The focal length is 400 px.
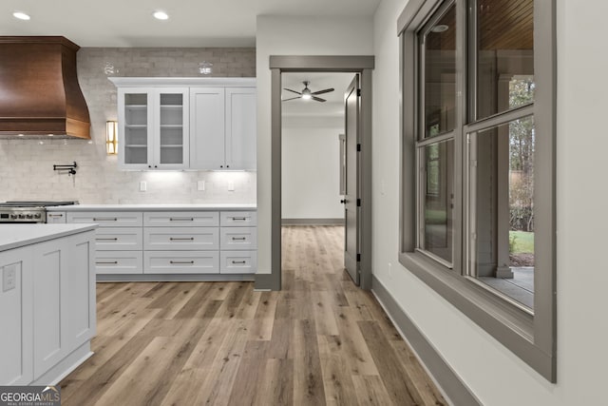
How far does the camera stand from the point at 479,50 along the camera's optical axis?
2.06m

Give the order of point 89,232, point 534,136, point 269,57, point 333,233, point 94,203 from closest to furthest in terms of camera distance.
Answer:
point 534,136, point 89,232, point 269,57, point 94,203, point 333,233

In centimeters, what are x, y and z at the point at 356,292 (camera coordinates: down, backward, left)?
(91, -410, -54)

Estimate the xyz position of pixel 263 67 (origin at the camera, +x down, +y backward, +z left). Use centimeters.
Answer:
(-138, -408, 41)

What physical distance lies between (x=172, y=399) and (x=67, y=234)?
1073mm

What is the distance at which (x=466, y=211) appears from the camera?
6.90 ft

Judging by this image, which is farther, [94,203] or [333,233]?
[333,233]

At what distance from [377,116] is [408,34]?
108cm

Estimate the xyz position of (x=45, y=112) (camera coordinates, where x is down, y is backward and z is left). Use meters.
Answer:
(-1.02, -4.52, 2.92)

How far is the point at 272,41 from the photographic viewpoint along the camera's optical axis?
4.10 m

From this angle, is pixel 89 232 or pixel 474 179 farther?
pixel 89 232

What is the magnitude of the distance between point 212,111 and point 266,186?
125cm

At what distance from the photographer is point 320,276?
4.84 metres

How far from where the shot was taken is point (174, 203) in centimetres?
510

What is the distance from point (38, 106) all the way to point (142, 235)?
1.88 meters

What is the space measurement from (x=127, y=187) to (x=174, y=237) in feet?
3.71

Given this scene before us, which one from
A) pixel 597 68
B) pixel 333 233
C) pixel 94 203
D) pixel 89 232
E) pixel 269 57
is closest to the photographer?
pixel 597 68

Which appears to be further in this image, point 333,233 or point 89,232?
point 333,233

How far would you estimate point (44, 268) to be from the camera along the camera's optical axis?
2.05m

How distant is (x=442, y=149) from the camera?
2.58 metres

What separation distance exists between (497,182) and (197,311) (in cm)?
263

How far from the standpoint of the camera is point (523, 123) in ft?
5.25

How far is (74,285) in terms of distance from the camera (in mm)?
2322
